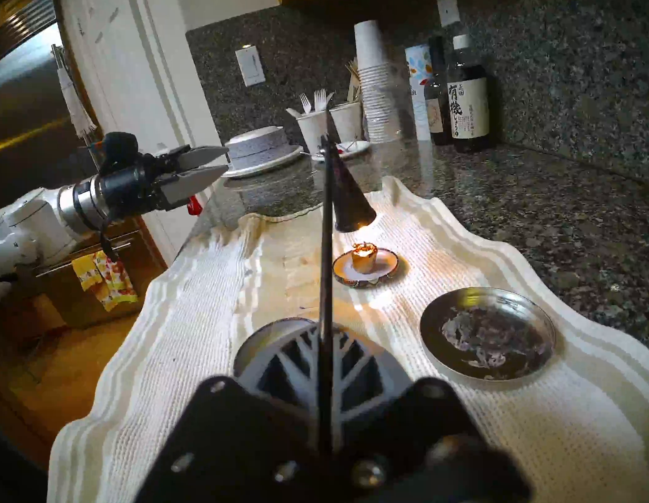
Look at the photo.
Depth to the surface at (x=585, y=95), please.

33.6 cm

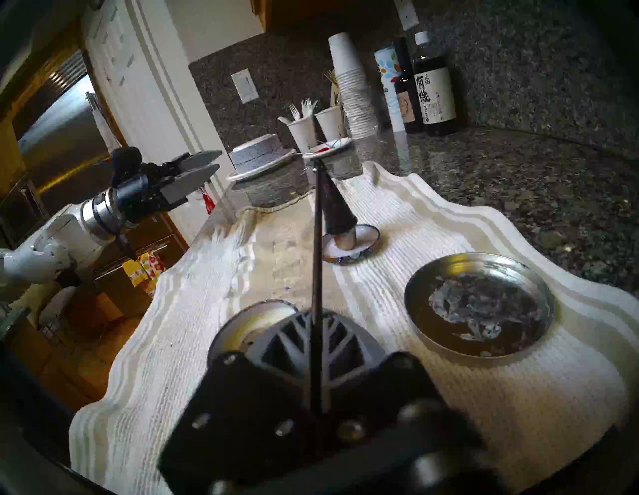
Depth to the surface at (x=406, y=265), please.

18.5 cm

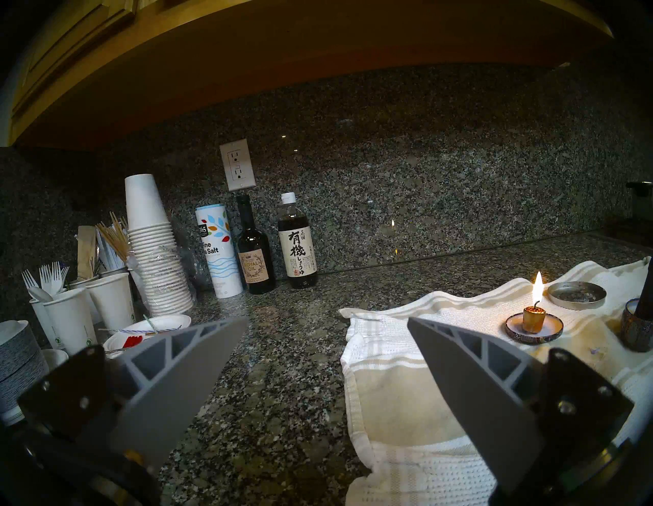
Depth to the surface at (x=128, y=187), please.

44.4 cm

